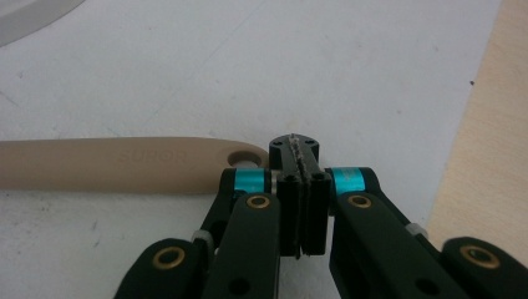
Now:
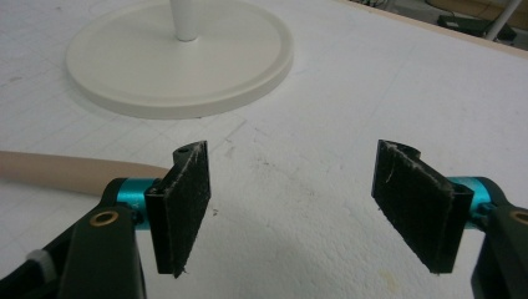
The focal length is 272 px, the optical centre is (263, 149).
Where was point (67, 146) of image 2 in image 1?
out of view
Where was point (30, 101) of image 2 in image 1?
out of view
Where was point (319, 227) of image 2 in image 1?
[33, 270]
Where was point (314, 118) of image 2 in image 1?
[109, 69]
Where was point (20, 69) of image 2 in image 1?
out of view
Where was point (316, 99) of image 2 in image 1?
[128, 33]
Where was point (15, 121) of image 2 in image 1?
out of view
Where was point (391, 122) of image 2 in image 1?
[234, 72]
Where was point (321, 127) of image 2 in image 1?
[115, 84]
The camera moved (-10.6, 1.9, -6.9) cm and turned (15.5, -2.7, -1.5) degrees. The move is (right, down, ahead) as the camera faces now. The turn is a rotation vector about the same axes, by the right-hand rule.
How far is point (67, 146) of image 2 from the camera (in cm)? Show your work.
Match in image 1: out of view, so can't triangulate
Depth by eye ≈ 17.9 cm
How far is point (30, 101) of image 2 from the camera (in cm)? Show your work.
Match in image 1: out of view, so can't triangulate
Depth by eye ≈ 20.7 cm
